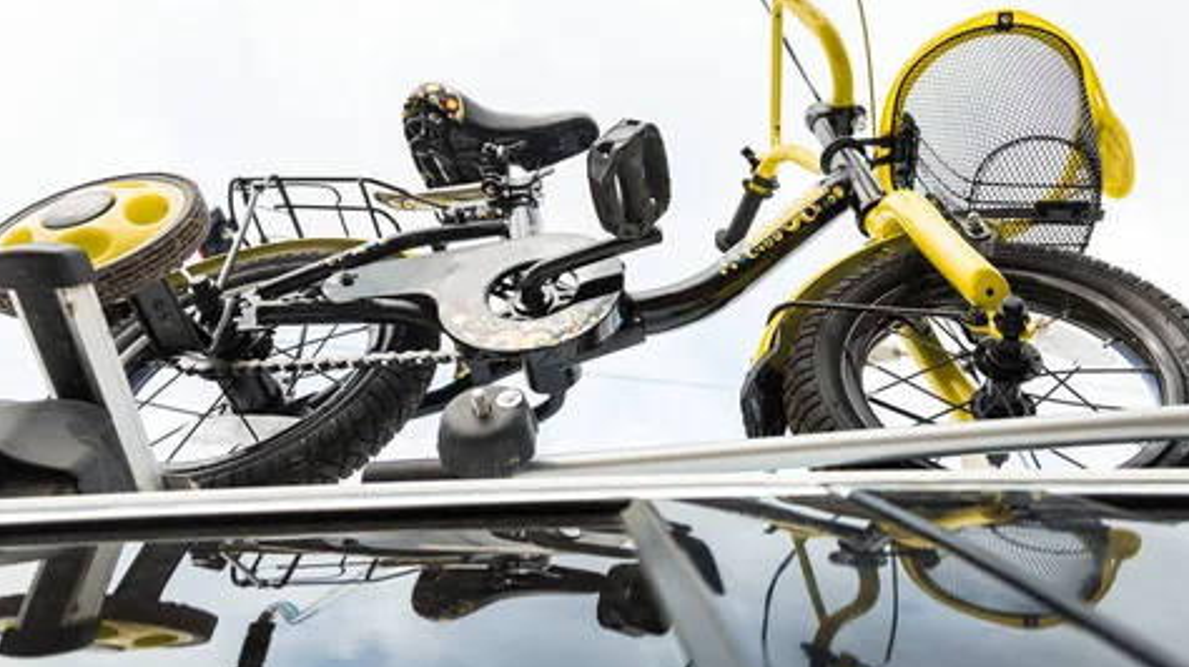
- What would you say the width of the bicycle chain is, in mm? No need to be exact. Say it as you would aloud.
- Eight millimetres
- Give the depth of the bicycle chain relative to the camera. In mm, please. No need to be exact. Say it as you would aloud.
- Seven hundred thirty-nine millimetres
